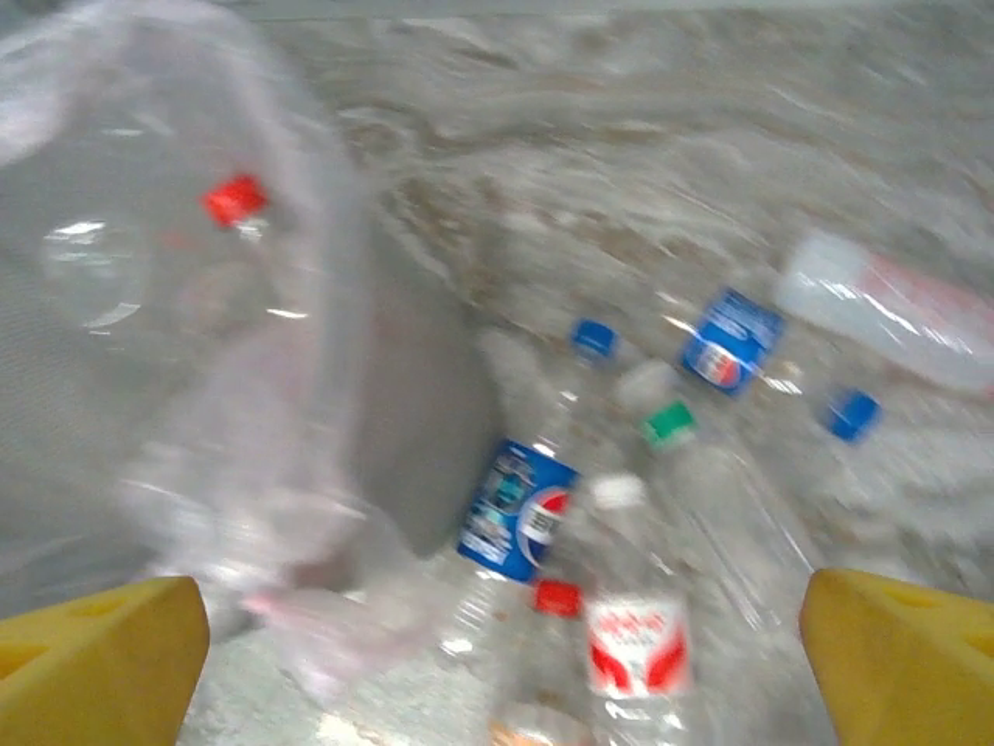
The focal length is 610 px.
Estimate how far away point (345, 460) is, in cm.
16.7
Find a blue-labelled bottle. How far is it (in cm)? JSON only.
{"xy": [519, 504], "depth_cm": 37.4}
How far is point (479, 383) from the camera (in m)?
0.41
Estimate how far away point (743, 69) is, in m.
0.47
